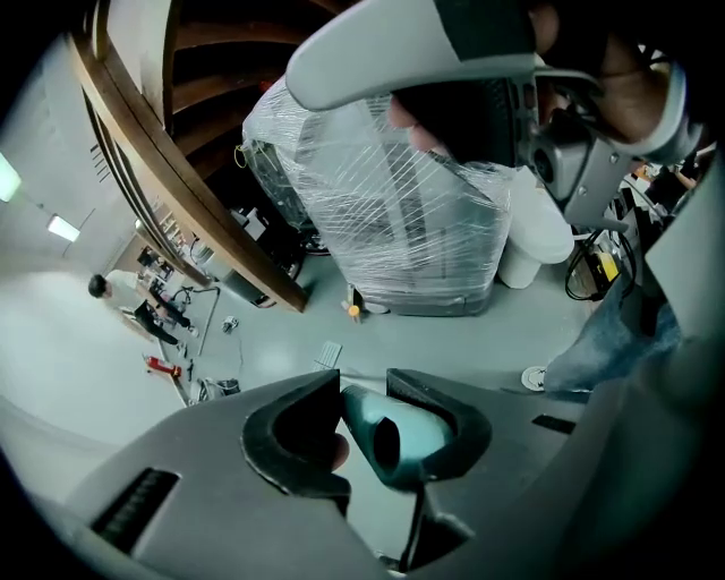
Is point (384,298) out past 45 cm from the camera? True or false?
True
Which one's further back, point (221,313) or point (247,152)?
Point (221,313)
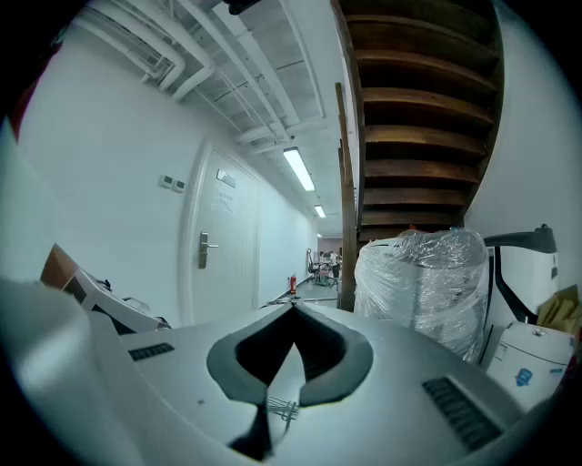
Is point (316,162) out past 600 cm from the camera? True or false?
False
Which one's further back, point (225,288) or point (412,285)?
Point (225,288)
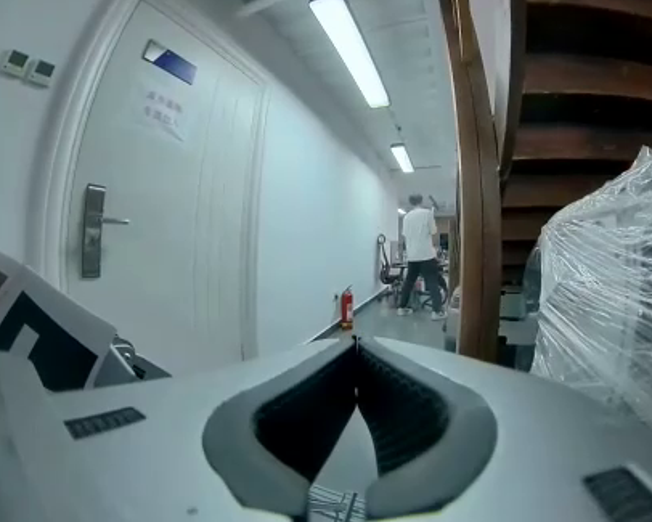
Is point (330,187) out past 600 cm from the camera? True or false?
False
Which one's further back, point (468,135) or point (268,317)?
Point (268,317)
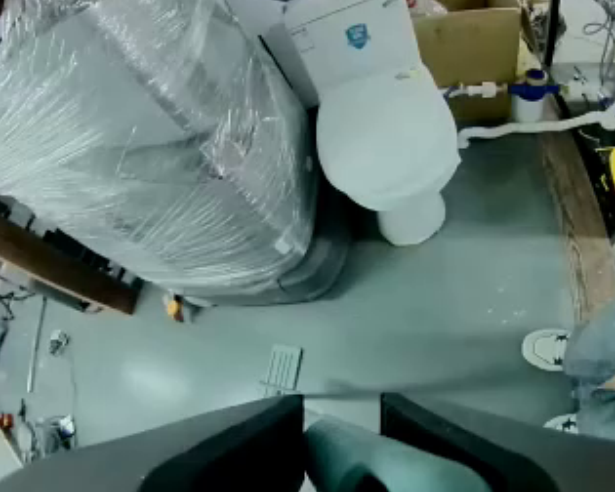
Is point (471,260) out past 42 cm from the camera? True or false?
True
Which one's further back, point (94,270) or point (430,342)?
Point (94,270)
